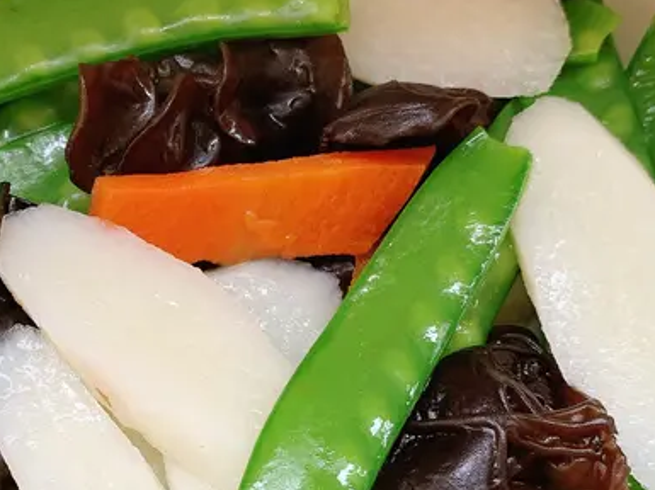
**Question:** does the carrot slice at (267,205) exceed 7 inches in distance from the camera
Yes or no?
**Answer:** yes

**Question:** Could you estimate how far point (349,247) is from the camera? Tell me briefly.
**Answer:** Depth: 11.8 inches.

**Question:** Depth to point (193,29), please. Tell me briefly.
**Answer:** Close to 11.6 inches.

